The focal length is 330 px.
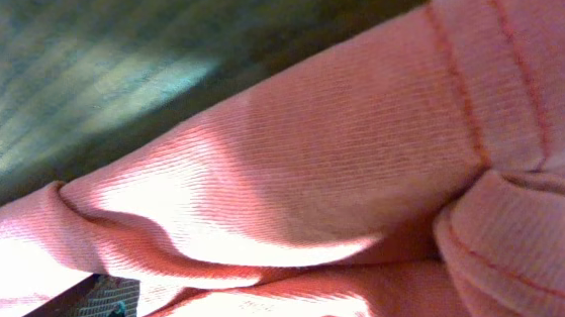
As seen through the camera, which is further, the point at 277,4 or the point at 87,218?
the point at 87,218

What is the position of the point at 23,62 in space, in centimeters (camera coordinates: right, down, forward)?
(-5.3, -2.0, 6.5)

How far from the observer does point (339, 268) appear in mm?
82

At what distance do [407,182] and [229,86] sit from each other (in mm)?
39

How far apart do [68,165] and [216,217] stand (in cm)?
4.4

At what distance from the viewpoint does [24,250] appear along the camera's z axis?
0.085 metres

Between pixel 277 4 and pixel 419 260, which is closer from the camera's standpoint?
pixel 277 4

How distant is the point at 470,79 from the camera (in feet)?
0.178

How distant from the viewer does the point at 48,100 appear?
70 mm

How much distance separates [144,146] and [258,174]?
0.093 feet

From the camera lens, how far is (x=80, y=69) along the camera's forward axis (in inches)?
2.56

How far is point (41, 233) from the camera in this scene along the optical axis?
81 mm

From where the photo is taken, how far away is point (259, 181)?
0.066 m

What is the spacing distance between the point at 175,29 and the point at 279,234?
0.151 feet

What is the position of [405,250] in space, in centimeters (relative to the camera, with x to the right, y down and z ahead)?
(2.8, 2.1, 7.7)

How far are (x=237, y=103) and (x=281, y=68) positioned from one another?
11mm

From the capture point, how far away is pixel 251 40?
6.0cm

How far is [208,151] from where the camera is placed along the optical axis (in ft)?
0.219

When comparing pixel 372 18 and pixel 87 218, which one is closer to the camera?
pixel 372 18

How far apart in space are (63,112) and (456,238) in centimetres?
8.7

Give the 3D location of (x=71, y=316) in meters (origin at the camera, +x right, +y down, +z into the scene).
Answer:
(-0.043, 0.032, 0.064)
